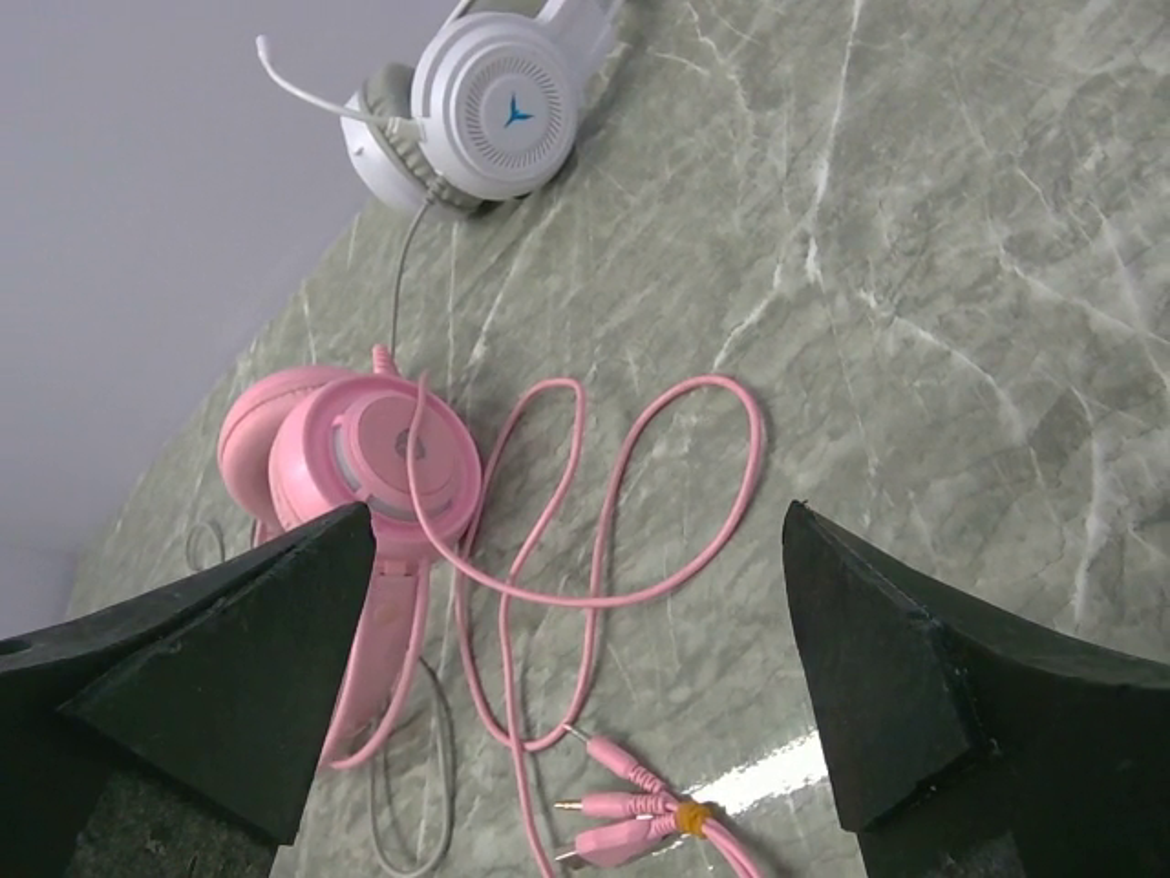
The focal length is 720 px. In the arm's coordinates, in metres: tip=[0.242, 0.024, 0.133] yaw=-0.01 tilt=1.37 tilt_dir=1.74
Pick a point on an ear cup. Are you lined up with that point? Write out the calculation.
Ear cup: pixel (253, 419)
Where the gripper would land, going straight down: (851, 612)
Error right in the picture ≈ -0.270 m
Error up in the picture ≈ 0.119 m
Picture right, in the arm's axes = (cos(yaw), sin(yaw)) = (cos(-0.01), sin(-0.01)) = (1.000, -0.010)
Picture up, in the arm's axes = (-sin(yaw), cos(yaw)) = (0.010, 1.000)
Move = error right × picture right + error up × picture up = -0.270 × (1.000, -0.010) + 0.119 × (0.010, 1.000) = (-0.269, 0.122) m
Target = tip + move = (0.242, 0.024) + (-0.269, 0.122) = (-0.027, 0.146) m
Length of the move = √((-0.269)² + 0.122²) = 0.295 m
Lined up (within 0.02 m)? 0.295 ≥ 0.02, so no
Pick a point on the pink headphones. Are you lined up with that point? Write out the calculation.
Pink headphones: pixel (315, 438)
Where the gripper would land, going straight down: (851, 612)
Error right in the picture ≈ -0.200 m
Error up in the picture ≈ 0.089 m
Picture right, in the arm's axes = (cos(yaw), sin(yaw)) = (cos(-0.01), sin(-0.01)) = (1.000, -0.010)
Picture up, in the arm's axes = (-sin(yaw), cos(yaw)) = (0.010, 1.000)
Move = error right × picture right + error up × picture up = -0.200 × (1.000, -0.010) + 0.089 × (0.010, 1.000) = (-0.199, 0.091) m
Target = tip + move = (0.242, 0.024) + (-0.199, 0.091) = (0.043, 0.115) m
Length of the move = √((-0.199)² + 0.091²) = 0.219 m
Lined up (within 0.02 m)? 0.219 ≥ 0.02, so no
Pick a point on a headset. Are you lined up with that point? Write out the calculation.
Headset: pixel (465, 128)
Where the gripper would land, going straight down: (851, 612)
Error right in the picture ≈ -0.146 m
Error up in the picture ≈ 0.265 m
Picture right, in the arm's axes = (cos(yaw), sin(yaw)) = (cos(-0.01), sin(-0.01)) = (1.000, -0.010)
Picture up, in the arm's axes = (-sin(yaw), cos(yaw)) = (0.010, 1.000)
Move = error right × picture right + error up × picture up = -0.146 × (1.000, -0.010) + 0.265 × (0.010, 1.000) = (-0.143, 0.266) m
Target = tip + move = (0.242, 0.024) + (-0.143, 0.266) = (0.099, 0.290) m
Length of the move = √((-0.143)² + 0.266²) = 0.302 m
Lined up (within 0.02 m)? 0.302 ≥ 0.02, so no
